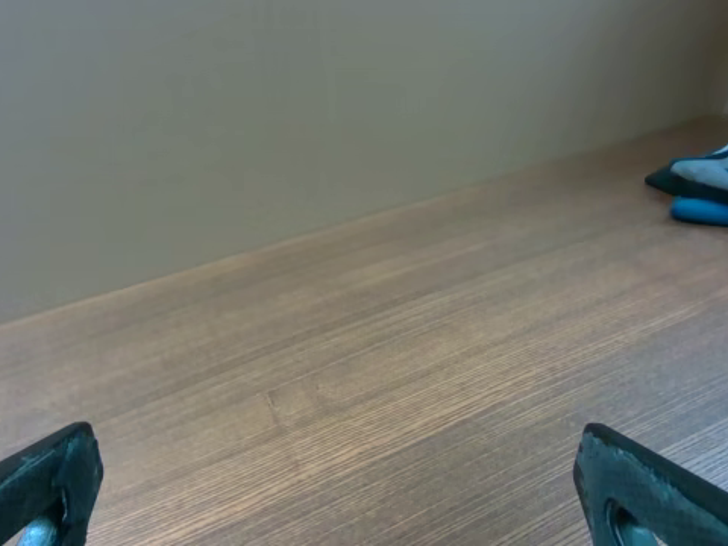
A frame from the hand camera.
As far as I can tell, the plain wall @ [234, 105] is 551 mm from the camera.
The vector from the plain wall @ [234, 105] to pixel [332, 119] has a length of 123 mm.
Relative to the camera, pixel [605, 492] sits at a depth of 87 mm.
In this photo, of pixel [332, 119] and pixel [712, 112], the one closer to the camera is pixel [332, 119].
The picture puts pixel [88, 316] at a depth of 523 mm.
